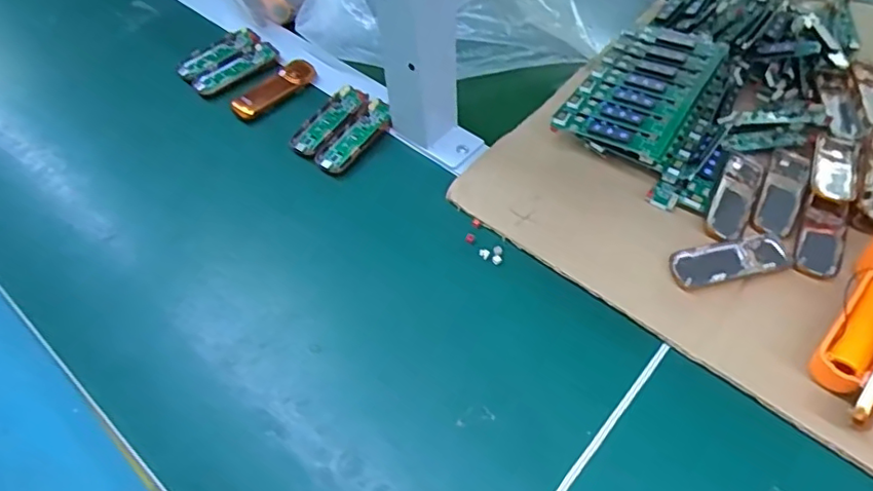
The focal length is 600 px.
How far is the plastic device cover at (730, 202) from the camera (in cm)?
44.1
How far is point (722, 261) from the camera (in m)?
0.410
